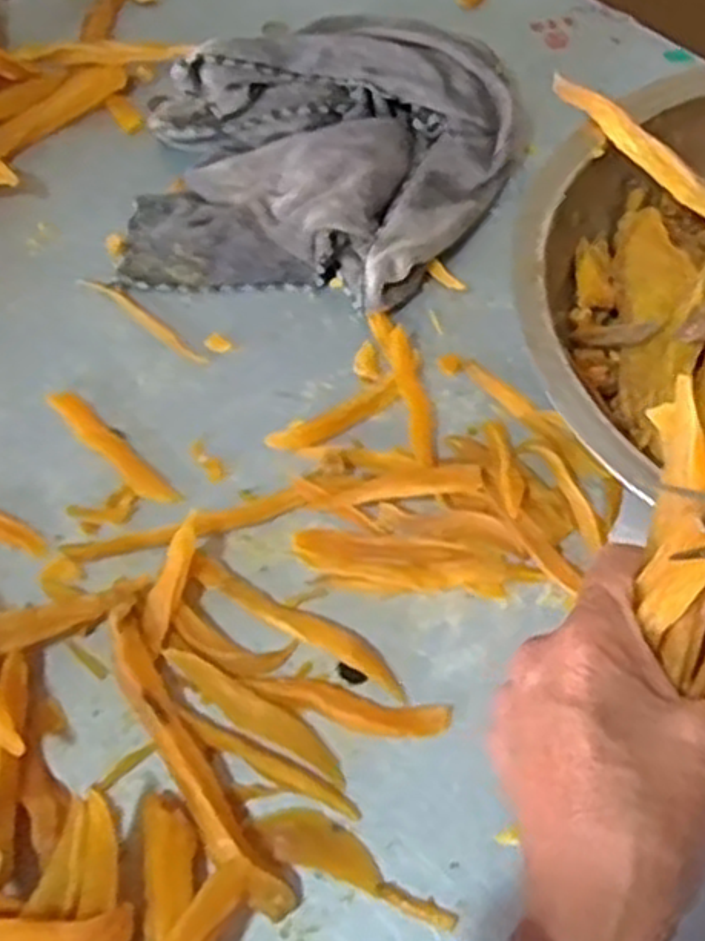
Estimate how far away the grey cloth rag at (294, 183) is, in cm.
59.0
